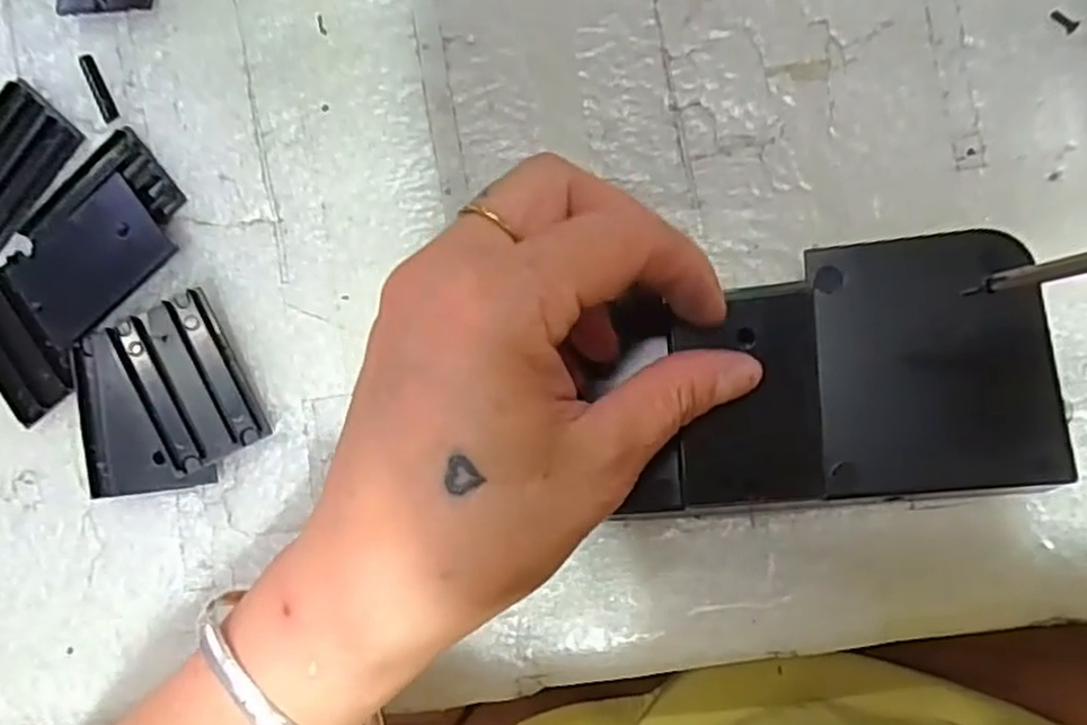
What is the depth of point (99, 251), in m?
0.270
